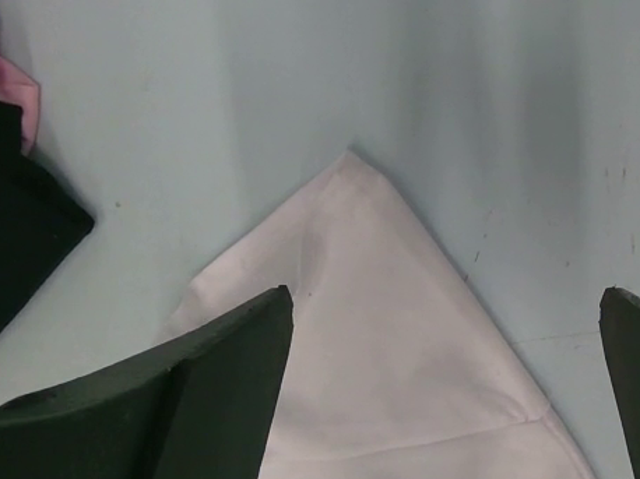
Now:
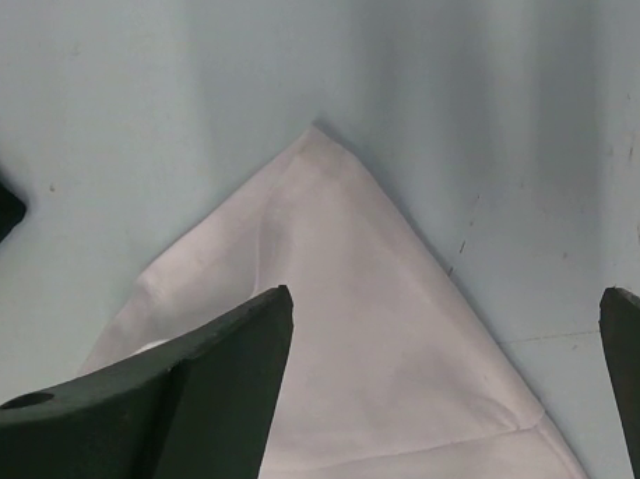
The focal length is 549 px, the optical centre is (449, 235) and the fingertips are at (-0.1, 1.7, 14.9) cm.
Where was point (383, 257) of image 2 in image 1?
[407, 264]
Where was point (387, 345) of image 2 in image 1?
[409, 344]
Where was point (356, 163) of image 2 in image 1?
[385, 182]
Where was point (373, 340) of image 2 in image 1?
[397, 339]
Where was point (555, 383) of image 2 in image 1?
[560, 380]
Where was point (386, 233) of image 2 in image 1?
[410, 244]
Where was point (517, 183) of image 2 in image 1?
[524, 200]
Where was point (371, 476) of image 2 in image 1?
[392, 467]
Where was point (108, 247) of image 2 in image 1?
[164, 256]
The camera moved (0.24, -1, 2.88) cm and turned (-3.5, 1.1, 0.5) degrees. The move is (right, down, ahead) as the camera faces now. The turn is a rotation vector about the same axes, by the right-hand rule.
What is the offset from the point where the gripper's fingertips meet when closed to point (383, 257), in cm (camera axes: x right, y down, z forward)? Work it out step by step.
In image 1: (407, 264)
Lens distortion: small
With the camera's turn undone = (407, 264) rotated by (3.5, -1.1, -0.5) degrees = (397, 231)
Parallax in y = 231 − 257 = -26 px
Pixels from centre = 231 − 235 = -4 px
Depth = (focal length × move down − pixels from centre × move ahead) ÷ parallax = (549 × (-1) − (-4) × 2.88) ÷ (-26) = (-549 − (-11.52)) ÷ (-26) = -537.48 ÷ (-26) = 20.7 cm
Right of the camera = (x − centre x) × depth ÷ focal length = (383 − 449) × 20.7 ÷ 549 = -2.5 cm
Down from the camera = (y − centre y) × depth ÷ focal length = (257 − 235) × 20.7 ÷ 549 = 0.8 cm
Offset = (right, down, depth) − fingertips = (-2.5, 0.8, 20.7) − (-0.1, 1.7, 14.9) = (-2.4, -0.9, 5.8) cm
Between the fingers? no
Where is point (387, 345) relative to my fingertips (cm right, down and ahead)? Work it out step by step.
In image 1: (409, 344)
Lens distortion: small
With the camera's turn undone = (409, 344) rotated by (3.5, -1.1, -0.5) degrees = (400, 310)
Parallax in y = 310 − 345 = -35 px
Pixels from centre = 310 − 235 = 75 px
Depth = (focal length × move down − pixels from centre × move ahead) ÷ parallax = (549 × (-1) − 75 × 2.88) ÷ (-35) = (-549 − 216) ÷ (-35) = -765 ÷ (-35) = 21.9 cm
Right of the camera = (x − centre x) × depth ÷ focal length = (387 − 449) × 21.9 ÷ 549 = -2.5 cm
Down from the camera = (y − centre y) × depth ÷ focal length = (345 − 235) × 21.9 ÷ 549 = 4.4 cm
Offset = (right, down, depth) − fingertips = (-2.5, 4.4, 21.9) − (-0.1, 1.7, 14.9) = (-2.4, 2.7, 7.0) cm
Between the fingers? no
